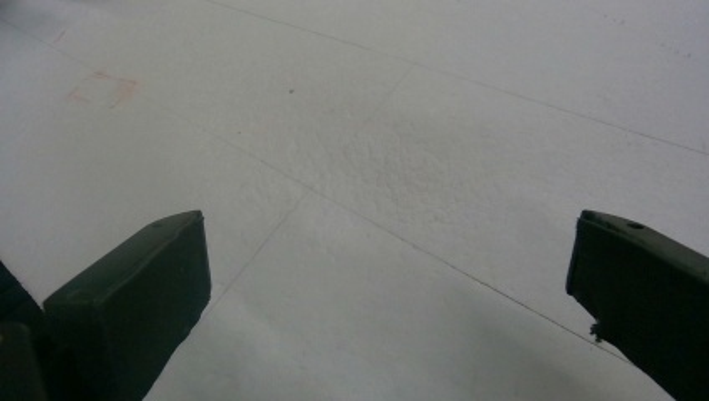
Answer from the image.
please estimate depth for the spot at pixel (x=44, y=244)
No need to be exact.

0.18m.

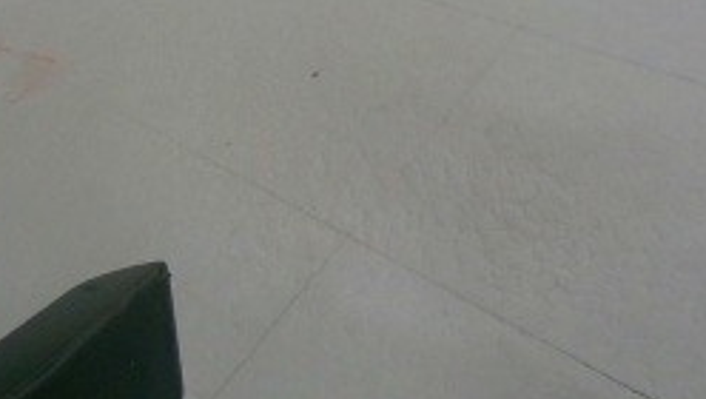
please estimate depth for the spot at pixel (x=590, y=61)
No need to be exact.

0.19m.

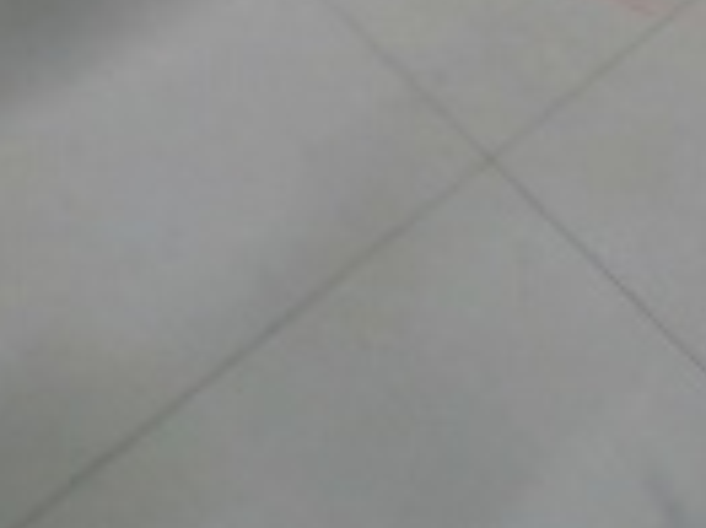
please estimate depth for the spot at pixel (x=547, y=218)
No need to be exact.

0.17m.

